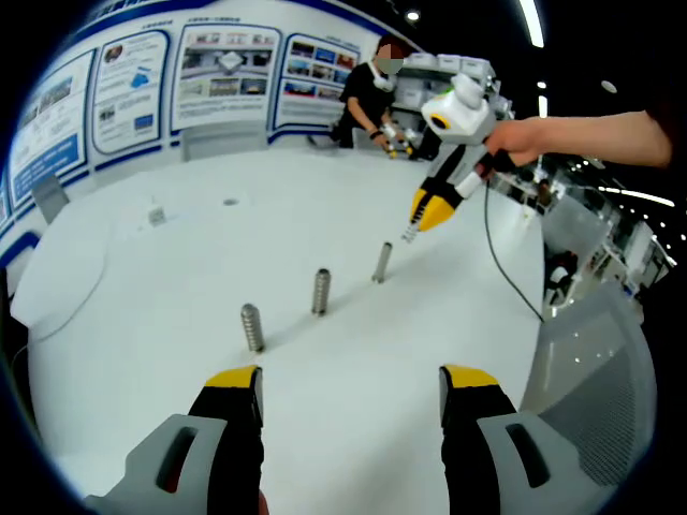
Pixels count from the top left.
(1) What's the straight distance from point (423, 206) over to point (257, 87)?
a) 2.154 m b) 4.525 m
Solution: a)
(2) distance camera point (423, 206)
a) 0.499 m b) 0.267 m c) 0.143 m
Solution: b)
(3) How far off is point (268, 132) from whoever took this picture?
a) 1.308 m b) 1.875 m c) 3.848 m d) 2.686 m
Solution: b)
(4) Looking at this photo, would you say point (178, 275) is nearer to the camera than point (470, 99)?
a) Yes b) No
Solution: b)
(5) Given 0.3 m, is point (199, 334) nearer the camera than that?
a) No b) Yes
Solution: b)
(6) What is the distance between the camera and point (257, 87)?
a) 0.744 m b) 0.525 m c) 1.492 m d) 1.054 m
Solution: c)
